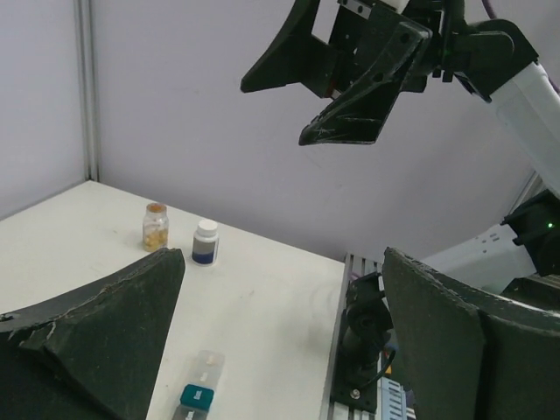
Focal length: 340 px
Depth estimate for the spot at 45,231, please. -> 692 millimetres
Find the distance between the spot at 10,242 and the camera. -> 643 millimetres
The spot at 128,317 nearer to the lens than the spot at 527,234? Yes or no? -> Yes
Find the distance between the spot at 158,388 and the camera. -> 465 millimetres
